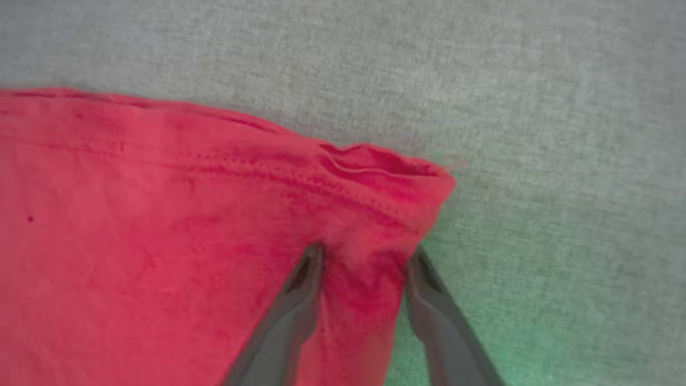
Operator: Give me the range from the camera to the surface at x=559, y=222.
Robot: 0.086m
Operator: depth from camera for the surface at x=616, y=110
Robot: 0.082m
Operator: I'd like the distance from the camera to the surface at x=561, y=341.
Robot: 0.086m
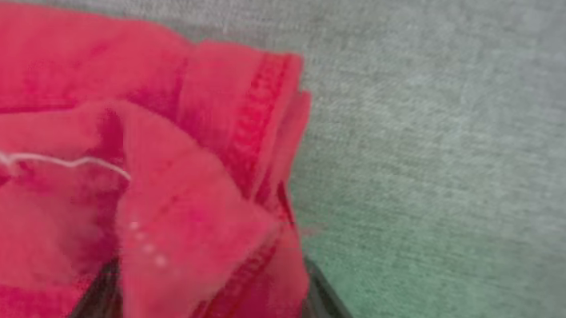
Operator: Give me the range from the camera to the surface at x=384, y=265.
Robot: 0.102m
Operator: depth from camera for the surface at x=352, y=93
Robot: 0.102m
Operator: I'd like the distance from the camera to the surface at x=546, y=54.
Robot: 0.105m
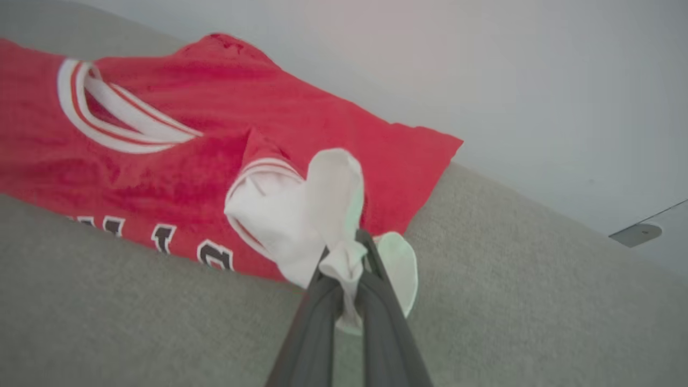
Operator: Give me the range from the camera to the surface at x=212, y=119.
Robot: 0.224m
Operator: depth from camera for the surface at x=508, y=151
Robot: 0.396m
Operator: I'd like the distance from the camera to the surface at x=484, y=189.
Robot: 0.263m
